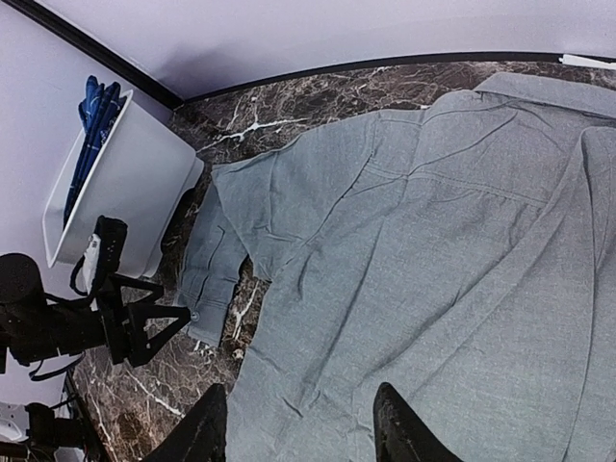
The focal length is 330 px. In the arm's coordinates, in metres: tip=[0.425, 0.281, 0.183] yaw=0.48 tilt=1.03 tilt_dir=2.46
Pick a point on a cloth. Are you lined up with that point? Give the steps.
Cloth: at (433, 241)
Going straight down, the gripper lands at: (422, 383)
Offset right in the image ≈ 0.021 m
Offset up in the image ≈ 0.110 m
Image right, in the arm's axes = (cos(yaw), sin(yaw)) = (cos(0.48), sin(0.48)) = (0.887, 0.462)
Image up, in the arm's axes = (-sin(yaw), cos(yaw)) = (-0.462, 0.887)
Move = offset right · image right + offset up · image up = 0.021 · (0.887, 0.462) + 0.110 · (-0.462, 0.887) = (-0.032, 0.107) m
Target = tip + move = (0.425, 0.281) + (-0.032, 0.107) = (0.393, 0.388) m
Length of the move = √((-0.032)² + 0.107²) = 0.112 m
Lined up (within 0.02 m)? 0.112 ≥ 0.02, so no
